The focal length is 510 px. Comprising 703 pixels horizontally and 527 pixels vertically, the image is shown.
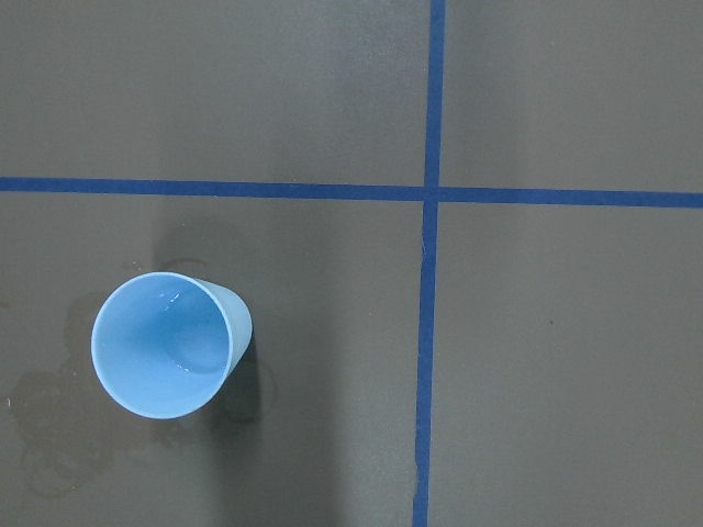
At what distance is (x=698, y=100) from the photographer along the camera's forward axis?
33.2 centimetres

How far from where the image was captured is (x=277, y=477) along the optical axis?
1.144 ft

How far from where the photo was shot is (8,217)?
1.169ft

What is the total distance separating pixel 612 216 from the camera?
0.336m

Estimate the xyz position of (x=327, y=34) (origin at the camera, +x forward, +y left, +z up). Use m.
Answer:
(0.344, 0.016, 0.155)

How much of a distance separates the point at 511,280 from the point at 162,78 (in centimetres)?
27.6

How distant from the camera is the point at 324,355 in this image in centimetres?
34.6

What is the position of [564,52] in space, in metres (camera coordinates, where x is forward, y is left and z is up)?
(0.337, -0.141, 0.140)

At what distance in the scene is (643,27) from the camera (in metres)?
0.334

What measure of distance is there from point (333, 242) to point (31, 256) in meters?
0.214

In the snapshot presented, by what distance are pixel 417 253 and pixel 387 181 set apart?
5.3 cm

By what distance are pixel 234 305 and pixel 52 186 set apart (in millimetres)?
165

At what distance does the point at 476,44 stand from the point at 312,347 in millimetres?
232

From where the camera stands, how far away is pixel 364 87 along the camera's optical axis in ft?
1.127

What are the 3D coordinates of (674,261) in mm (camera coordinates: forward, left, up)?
(334, -214, 0)

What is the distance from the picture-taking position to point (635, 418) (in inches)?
13.23

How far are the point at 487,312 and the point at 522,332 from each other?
0.088 ft

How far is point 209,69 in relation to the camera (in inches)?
13.73
